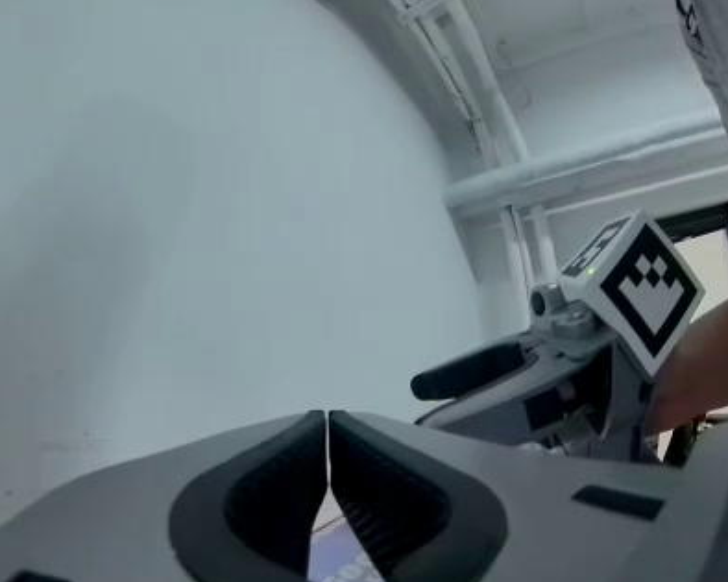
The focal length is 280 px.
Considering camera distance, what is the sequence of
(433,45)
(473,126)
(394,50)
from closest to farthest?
(433,45), (394,50), (473,126)

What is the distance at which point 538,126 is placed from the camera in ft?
4.805

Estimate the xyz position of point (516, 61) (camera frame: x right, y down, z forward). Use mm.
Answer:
(1099, -1523, 1483)

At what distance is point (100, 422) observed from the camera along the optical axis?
23.6cm

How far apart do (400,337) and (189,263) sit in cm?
66.8

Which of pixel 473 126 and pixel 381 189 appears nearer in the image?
pixel 381 189

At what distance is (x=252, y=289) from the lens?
46.2 centimetres

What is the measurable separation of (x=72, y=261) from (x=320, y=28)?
107.8cm

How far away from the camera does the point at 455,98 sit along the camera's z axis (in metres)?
1.450

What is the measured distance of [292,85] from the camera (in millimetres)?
612

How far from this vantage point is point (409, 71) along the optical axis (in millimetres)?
1423

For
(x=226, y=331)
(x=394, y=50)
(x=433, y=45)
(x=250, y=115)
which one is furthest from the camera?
(x=394, y=50)

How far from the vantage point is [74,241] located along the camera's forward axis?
0.762ft

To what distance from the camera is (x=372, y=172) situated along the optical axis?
0.881 meters

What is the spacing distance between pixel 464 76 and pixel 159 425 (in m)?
2.009

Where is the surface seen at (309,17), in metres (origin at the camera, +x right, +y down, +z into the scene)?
(-0.156, -0.966, 0.720)

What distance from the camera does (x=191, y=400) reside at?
0.344 meters

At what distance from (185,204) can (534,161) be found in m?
1.550

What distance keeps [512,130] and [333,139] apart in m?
1.132

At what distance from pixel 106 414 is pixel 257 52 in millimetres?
806

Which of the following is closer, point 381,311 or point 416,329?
point 381,311

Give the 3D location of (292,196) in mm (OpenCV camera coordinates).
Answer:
(-152, -206, 571)

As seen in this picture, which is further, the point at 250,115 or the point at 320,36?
the point at 320,36
